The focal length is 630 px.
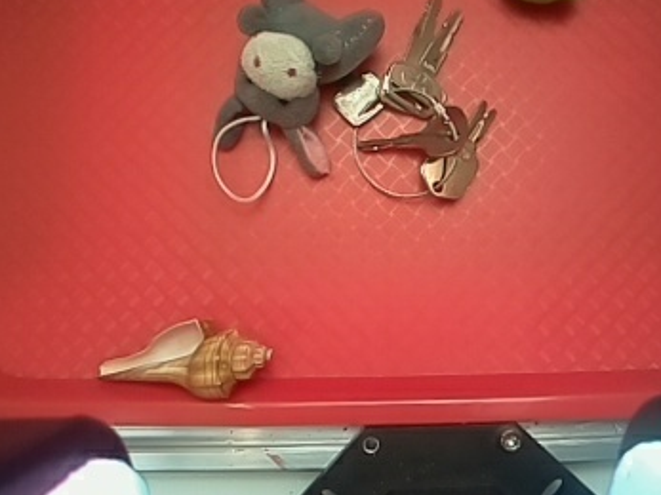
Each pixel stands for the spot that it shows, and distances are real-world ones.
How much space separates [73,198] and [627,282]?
0.27m

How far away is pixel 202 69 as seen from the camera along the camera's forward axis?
1.017ft

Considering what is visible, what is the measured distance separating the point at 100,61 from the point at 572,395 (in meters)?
0.28

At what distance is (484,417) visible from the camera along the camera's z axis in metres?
0.28

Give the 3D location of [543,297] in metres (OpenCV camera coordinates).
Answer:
(0.101, 0.024, 0.295)

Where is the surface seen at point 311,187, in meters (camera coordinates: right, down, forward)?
(-0.009, -0.029, 0.305)

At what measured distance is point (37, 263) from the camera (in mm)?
310

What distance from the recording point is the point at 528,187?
11.70 inches

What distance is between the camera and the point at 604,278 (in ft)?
0.96

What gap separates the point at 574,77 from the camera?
0.30 m

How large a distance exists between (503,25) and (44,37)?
23.0 cm

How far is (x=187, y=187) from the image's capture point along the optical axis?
308 millimetres

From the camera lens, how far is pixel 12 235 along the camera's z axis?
311 mm

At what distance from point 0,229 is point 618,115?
0.31m

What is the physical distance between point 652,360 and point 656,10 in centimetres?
17.1

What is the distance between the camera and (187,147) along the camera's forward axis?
0.31 metres

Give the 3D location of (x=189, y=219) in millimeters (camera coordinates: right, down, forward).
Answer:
(-68, -13, 307)

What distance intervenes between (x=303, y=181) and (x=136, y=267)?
9.1 centimetres
